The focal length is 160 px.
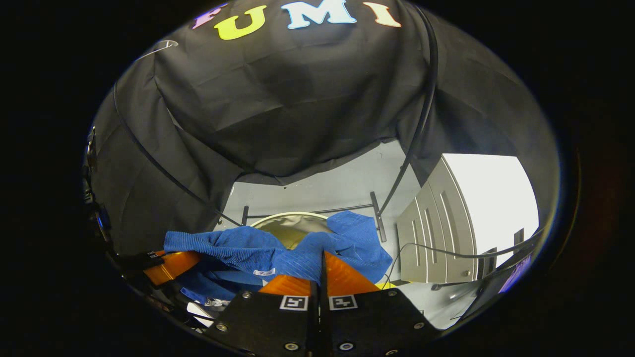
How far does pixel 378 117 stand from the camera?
3.101ft

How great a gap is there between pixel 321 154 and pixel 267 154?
15.04 inches

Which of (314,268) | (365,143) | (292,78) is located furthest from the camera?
(365,143)

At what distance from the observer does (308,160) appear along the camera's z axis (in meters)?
1.161

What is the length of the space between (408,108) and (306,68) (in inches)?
30.48

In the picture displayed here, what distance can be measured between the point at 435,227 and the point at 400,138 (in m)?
0.993

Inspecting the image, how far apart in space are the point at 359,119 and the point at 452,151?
2.142 feet

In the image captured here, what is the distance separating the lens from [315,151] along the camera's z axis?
1101 millimetres

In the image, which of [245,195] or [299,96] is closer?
[299,96]

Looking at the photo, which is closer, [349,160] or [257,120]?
[257,120]

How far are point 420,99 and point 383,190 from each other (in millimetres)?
781

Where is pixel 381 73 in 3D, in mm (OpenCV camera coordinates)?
(351, -703, 643)

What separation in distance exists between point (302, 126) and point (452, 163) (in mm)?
818

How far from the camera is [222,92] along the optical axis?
58.6cm

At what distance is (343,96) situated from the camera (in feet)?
2.537

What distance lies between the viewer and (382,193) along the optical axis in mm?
960

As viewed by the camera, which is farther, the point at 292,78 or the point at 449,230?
the point at 292,78

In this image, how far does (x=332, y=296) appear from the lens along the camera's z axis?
0.070 m

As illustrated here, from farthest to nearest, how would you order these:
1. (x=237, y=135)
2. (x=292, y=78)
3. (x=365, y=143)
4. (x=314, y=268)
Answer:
(x=365, y=143) > (x=237, y=135) > (x=292, y=78) > (x=314, y=268)

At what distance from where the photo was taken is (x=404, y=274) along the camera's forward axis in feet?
1.785

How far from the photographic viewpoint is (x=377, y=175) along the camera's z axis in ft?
3.480

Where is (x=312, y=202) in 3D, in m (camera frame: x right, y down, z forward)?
(-0.043, 0.147, 1.039)

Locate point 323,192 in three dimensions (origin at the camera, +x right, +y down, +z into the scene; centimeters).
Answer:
(2.7, 7.5, 108.0)
